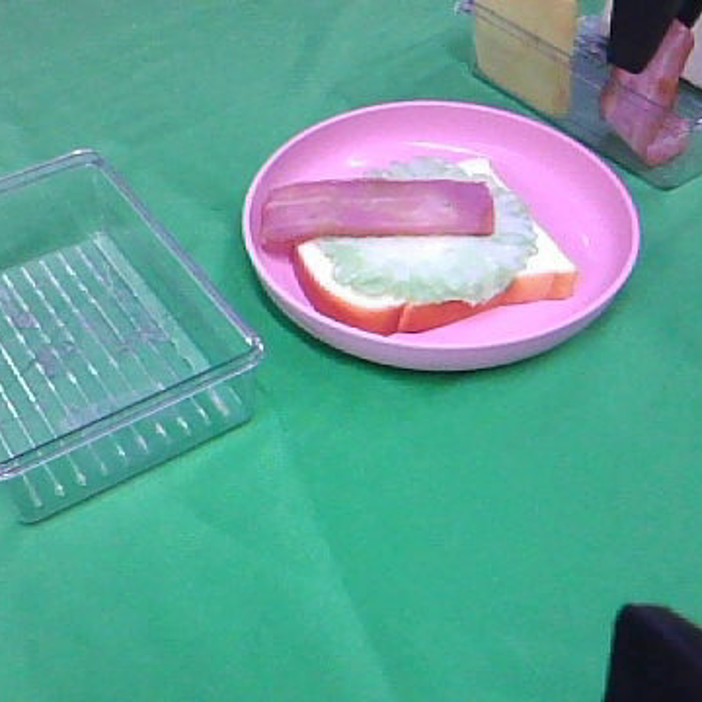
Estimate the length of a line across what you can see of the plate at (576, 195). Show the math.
True size ≈ 20.7 cm
Opposite edges: (244, 234), (638, 234)
Apparent size = 638 - 244 = 394 px
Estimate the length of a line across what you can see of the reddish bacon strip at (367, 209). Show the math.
True size ≈ 12.5 cm
Opposite edges: (262, 217), (492, 201)
Apparent size = sqrt((492 - 262)^2 + (217 - 201)^2) = 231 px
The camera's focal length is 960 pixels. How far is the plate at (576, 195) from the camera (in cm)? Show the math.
Depth = focal length * true size / apparent size = 960 * 20.7 / 394 = 50.4 cm
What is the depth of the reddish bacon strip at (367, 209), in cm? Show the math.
Depth = focal length * true size / apparent size = 960 * 12.5 / 231 = 51.9 cm
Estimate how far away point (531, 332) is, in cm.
46.1
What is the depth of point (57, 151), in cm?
62.1
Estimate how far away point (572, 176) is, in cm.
55.3
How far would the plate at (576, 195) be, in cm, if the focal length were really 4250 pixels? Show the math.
Depth = focal length * true size / apparent size = 4250 * 20.7 / 394 = 223.3 cm
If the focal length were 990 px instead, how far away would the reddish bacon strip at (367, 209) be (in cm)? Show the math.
Depth = focal length * true size / apparent size = 990 * 12.5 / 231 = 53.6 cm
